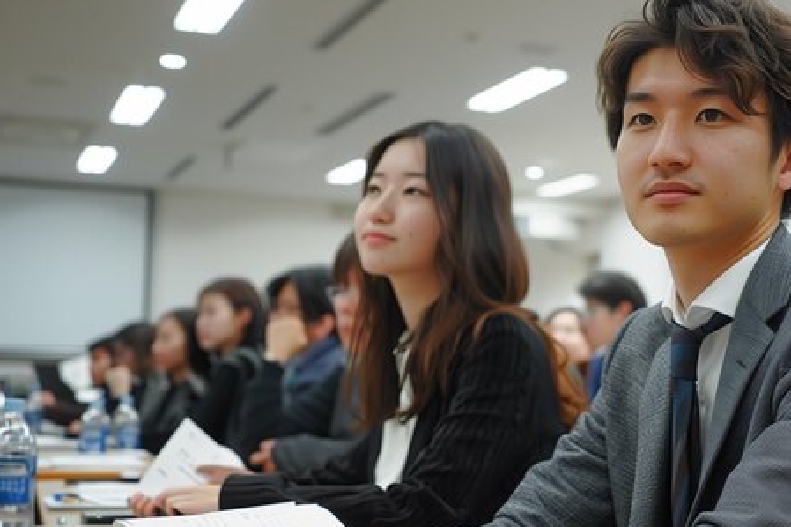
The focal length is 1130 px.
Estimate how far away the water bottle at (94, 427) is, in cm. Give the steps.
Opposite edges: (100, 395), (94, 453)
Physical size ≈ 22.6 cm
Size in pixels = √((100 − 94)² + (453 − 395)²) = 58 px
Depth = focal length × physical size / size in pixels = 1130 × 22.6 / 58 = 440.3 cm
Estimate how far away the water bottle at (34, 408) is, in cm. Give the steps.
Opposite edges: (36, 389), (35, 434)
Physical size ≈ 23.0 cm
Size in pixels = √((36 − 35)² + (434 − 389)²) = 45 px
Depth = focal length × physical size / size in pixels = 1130 × 23.0 / 45 = 577.6 cm
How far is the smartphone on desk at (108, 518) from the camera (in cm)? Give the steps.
Opposite edges: (80, 519), (135, 516)
Physical size ≈ 9.9 cm
Size in pixels = √((135 − 80)² + (519 − 516)²) = 55 px
Depth = focal length × physical size / size in pixels = 1130 × 9.9 / 55 = 203.4 cm
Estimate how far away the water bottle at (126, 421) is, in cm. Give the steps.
Opposite edges: (123, 395), (128, 449)
Physical size ≈ 23.0 cm
Size in pixels = √((128 − 123)² + (449 − 395)²) = 54 px
Depth = focal length × physical size / size in pixels = 1130 × 23.0 / 54 = 481.3 cm
